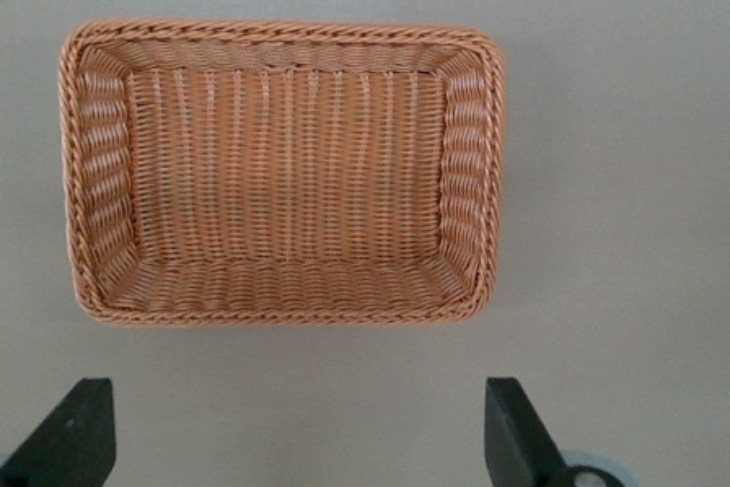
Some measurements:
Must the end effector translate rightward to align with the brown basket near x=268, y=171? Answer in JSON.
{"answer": false}

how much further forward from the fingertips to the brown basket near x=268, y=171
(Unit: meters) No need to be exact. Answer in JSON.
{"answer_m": 0.39}

